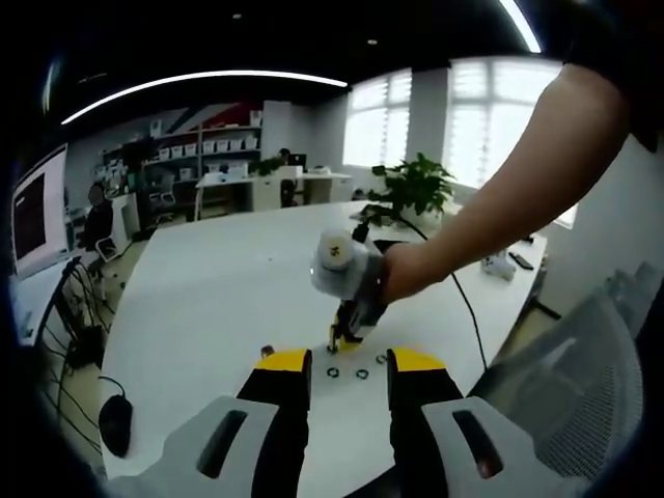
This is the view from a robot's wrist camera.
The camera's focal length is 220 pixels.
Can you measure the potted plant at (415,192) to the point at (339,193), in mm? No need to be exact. Around 2699 millimetres, point to point.
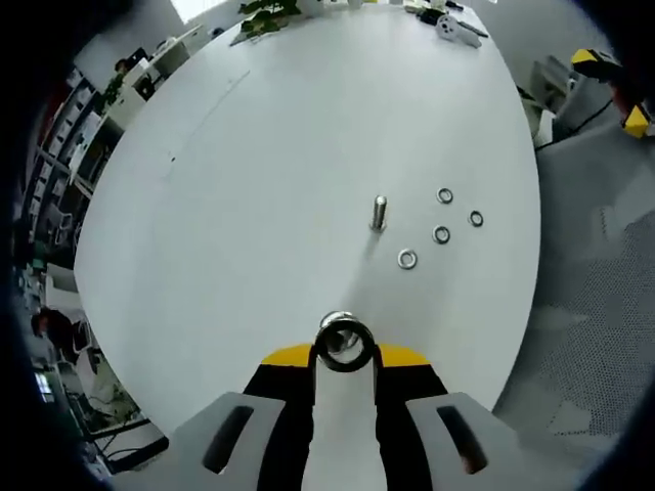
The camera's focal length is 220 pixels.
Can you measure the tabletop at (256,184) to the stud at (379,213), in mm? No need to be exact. Around 160 millimetres, point to point.
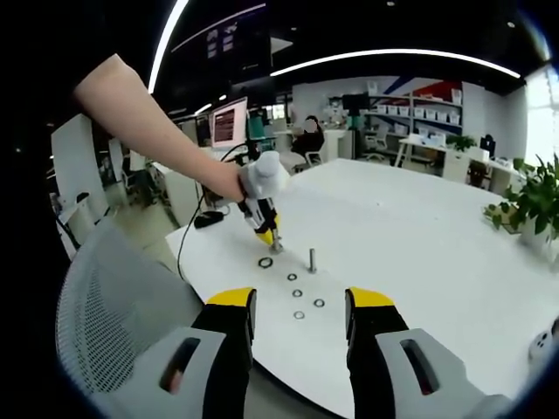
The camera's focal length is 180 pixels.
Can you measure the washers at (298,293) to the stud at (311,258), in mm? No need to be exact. Around 73 millimetres, point to point.
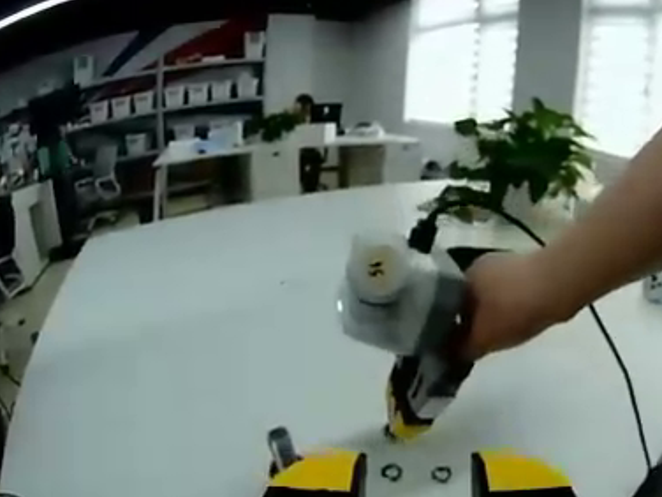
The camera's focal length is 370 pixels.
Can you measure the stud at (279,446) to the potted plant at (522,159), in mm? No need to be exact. Around 834 millimetres, point to point.
